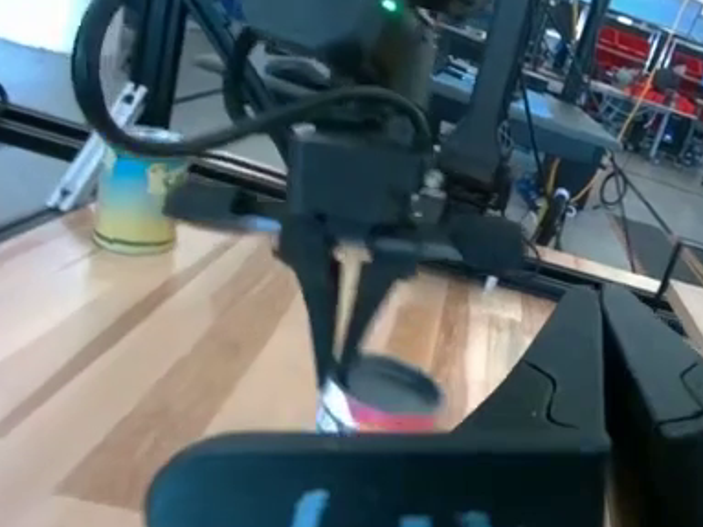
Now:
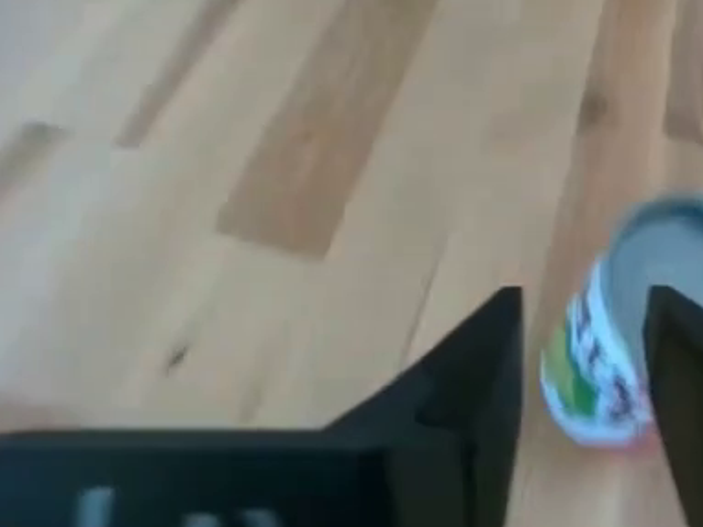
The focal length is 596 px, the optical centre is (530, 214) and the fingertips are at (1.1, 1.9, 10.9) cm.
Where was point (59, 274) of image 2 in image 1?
out of view
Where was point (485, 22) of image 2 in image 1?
[296, 361]
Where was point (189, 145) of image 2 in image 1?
[49, 437]
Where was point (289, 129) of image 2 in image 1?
[133, 426]
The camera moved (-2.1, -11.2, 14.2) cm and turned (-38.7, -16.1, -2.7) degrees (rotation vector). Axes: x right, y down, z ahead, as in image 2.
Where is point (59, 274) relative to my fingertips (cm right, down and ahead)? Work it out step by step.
In image 1: out of view, so can't triangulate
Estimated depth ≈ 21.5 cm
Right of the camera ≈ -17.3 cm
Down from the camera ≈ 2.2 cm
From the fingertips = (right, down, depth) - fingertips = (-17.3, 2.2, 21.5) - (1.1, 1.9, 10.9) = (-18.4, 0.3, 10.6) cm
Between the fingers? no
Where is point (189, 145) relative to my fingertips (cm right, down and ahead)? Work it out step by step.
In image 1: (49, 437)
Lens distortion: small
Without the rotation = (49, 437) rotated by (38.7, 16.1, 2.7) degrees = (283, -3)
Parallax in y = -3 - 145 = -148 px
Pixels from centre = -3 - 214 = -217 px
Depth = (focal length * move down - pixels from centre * move ahead) / parallax = (596 * (-11.2) - (-217) * 14.2) / (-148) = (-6675.2 - (-3081.4)) / (-148) = -3593.8 / (-148) = 24.3 cm
Right of the camera ≈ -14.1 cm
Down from the camera ≈ -2.8 cm
From the fingertips = (right, down, depth) - fingertips = (-14.1, -2.8, 24.3) - (1.1, 1.9, 10.9) = (-15.2, -4.7, 13.4) cm
Between the fingers? no
